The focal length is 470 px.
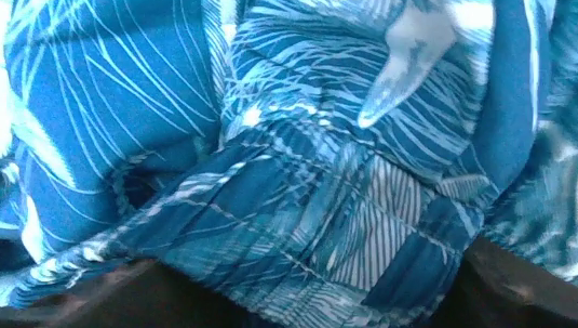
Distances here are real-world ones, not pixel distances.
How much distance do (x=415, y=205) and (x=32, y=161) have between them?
3.47 inches

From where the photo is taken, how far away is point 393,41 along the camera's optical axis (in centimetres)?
9.5

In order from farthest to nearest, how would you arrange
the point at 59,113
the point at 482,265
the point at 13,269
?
the point at 13,269
the point at 59,113
the point at 482,265

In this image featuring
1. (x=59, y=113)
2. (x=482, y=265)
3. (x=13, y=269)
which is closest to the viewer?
(x=482, y=265)

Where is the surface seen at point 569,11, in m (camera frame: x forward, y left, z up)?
(0.119, -0.077, 0.042)

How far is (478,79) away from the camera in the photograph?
9.5 cm

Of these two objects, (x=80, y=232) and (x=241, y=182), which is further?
(x=80, y=232)

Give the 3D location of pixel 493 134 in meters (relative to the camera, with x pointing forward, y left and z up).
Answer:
(0.097, -0.044, 0.006)

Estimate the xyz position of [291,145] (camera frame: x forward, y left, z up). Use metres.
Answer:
(0.091, -0.001, 0.004)

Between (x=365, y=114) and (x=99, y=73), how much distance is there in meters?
0.061

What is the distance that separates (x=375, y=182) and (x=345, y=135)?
0.036 feet

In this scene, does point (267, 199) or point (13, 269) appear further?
point (13, 269)

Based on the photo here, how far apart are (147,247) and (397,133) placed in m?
0.054

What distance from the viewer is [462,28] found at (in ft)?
0.309

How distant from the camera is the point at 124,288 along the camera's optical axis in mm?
75

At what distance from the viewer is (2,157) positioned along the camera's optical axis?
4.93 inches

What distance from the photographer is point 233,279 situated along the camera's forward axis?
9.2 centimetres

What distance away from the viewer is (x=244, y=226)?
9.0cm

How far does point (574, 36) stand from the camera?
119mm

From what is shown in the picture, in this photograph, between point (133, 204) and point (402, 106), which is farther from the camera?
point (133, 204)

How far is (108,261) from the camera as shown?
98 millimetres
